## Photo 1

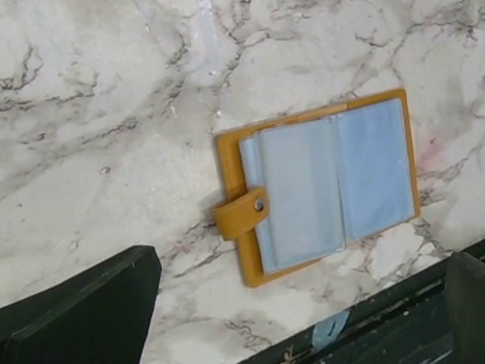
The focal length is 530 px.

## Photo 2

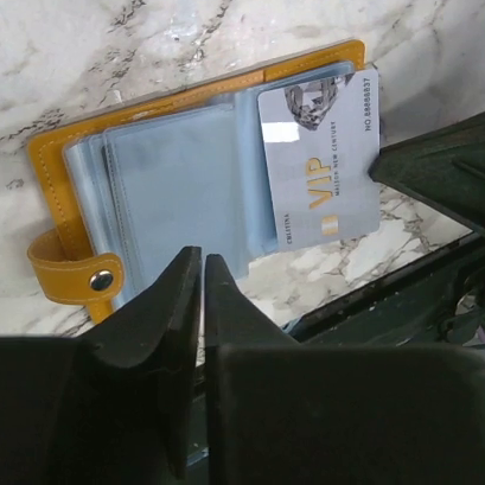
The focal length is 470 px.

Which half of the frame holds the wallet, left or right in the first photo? right
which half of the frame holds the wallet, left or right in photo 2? left
